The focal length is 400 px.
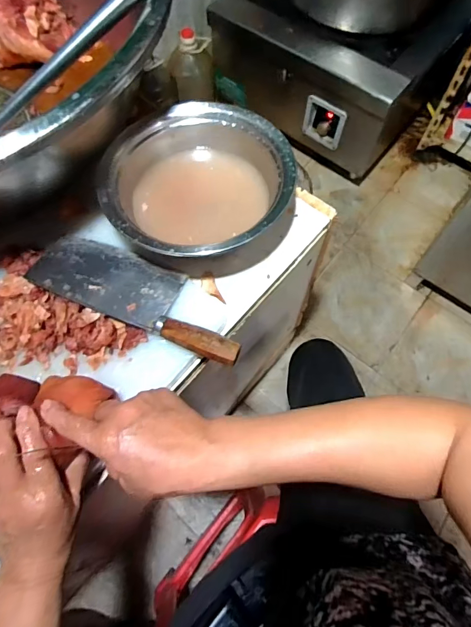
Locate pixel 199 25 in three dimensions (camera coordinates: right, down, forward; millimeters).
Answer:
(-135, -1066, 1346)

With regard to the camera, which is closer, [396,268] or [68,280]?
[68,280]

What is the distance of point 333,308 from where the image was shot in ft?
4.14

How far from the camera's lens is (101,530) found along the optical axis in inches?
32.30

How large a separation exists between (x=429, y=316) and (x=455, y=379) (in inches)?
7.49

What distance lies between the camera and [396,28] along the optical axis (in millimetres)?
1023

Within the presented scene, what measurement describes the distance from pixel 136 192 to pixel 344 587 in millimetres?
489

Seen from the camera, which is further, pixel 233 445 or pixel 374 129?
pixel 374 129

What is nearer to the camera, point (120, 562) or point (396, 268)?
point (120, 562)

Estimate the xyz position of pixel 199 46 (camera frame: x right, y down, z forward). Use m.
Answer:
(-0.125, -0.926, 1.274)

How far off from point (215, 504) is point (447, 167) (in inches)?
54.37

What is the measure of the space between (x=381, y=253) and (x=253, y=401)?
65.0 cm

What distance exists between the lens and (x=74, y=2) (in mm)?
690

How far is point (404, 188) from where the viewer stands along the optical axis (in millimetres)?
1413

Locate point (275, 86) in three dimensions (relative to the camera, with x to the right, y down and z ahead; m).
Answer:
(0.131, -0.754, 1.234)

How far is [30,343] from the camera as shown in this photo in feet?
1.61

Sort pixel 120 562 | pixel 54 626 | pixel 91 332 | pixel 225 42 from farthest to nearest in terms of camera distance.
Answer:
1. pixel 225 42
2. pixel 120 562
3. pixel 91 332
4. pixel 54 626

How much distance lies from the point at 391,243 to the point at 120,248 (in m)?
1.06

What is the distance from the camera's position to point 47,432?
390 millimetres

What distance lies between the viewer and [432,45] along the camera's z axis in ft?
3.58

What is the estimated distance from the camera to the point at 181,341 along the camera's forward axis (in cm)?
47.5

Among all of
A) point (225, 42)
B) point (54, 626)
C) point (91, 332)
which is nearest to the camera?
point (54, 626)

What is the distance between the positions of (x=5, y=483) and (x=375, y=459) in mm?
312
